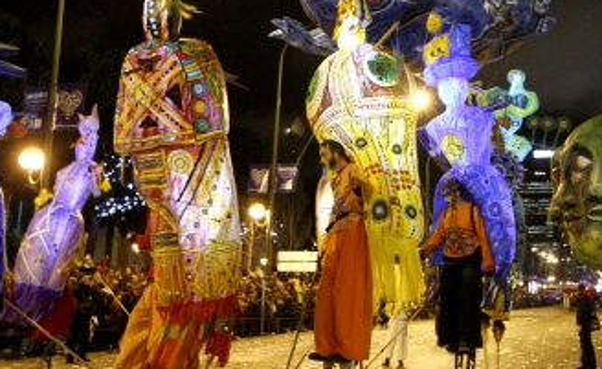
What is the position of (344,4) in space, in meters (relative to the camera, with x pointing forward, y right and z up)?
(7.61, 0.46, 1.90)

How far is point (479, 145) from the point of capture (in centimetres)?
881

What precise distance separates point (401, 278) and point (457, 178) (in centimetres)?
195

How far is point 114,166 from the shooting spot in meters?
34.3

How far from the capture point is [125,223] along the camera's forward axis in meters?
41.5

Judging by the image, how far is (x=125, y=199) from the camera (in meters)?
36.6

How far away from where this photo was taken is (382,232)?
677cm

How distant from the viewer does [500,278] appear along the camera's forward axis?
8.54 metres

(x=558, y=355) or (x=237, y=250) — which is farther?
(x=558, y=355)

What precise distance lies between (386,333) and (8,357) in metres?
12.0

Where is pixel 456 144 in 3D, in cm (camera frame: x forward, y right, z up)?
(877, 189, 49)

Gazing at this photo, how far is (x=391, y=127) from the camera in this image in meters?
6.97

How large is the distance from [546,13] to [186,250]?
986 centimetres

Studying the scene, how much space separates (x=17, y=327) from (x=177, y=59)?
43.3 ft

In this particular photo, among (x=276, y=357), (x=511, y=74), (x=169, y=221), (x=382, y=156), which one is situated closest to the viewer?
(x=169, y=221)

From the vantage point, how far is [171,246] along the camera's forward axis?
203 inches

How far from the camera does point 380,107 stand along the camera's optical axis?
6960 mm

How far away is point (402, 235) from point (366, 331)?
171 centimetres

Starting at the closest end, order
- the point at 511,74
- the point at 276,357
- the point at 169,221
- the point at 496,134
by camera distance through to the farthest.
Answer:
the point at 169,221 < the point at 496,134 < the point at 511,74 < the point at 276,357

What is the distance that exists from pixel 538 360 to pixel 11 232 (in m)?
26.6

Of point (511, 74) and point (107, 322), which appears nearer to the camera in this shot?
point (511, 74)

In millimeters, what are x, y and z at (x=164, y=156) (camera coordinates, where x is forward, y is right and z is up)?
(5234, -950, 197)

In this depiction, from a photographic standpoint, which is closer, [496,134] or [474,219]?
[474,219]
